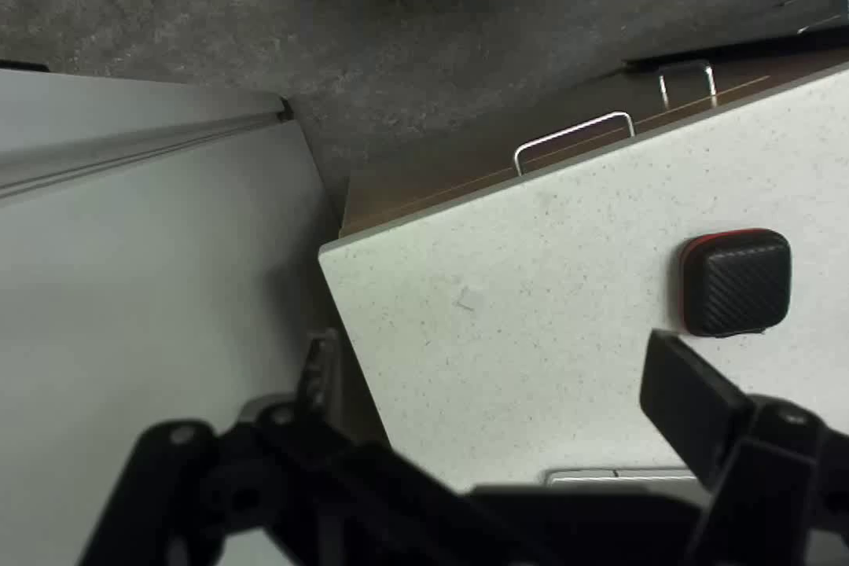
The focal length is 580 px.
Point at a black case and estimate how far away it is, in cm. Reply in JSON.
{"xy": [733, 262], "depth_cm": 39.8}
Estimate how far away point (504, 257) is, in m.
0.42
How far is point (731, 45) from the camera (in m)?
0.73
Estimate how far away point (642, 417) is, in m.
0.46
